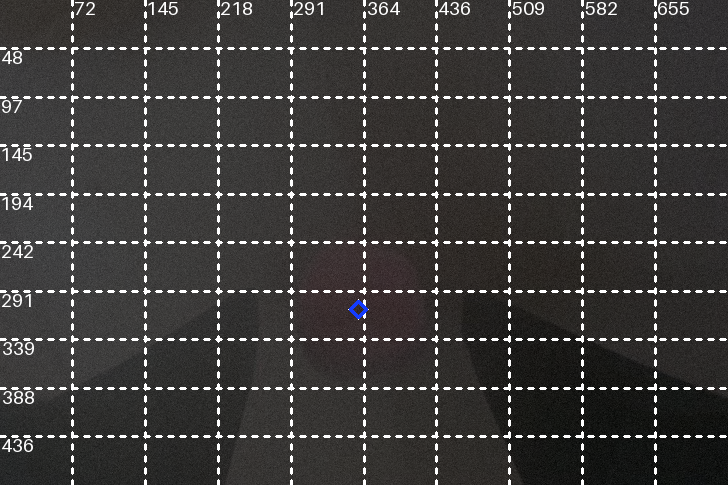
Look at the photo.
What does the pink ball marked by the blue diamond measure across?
26 millimeters.
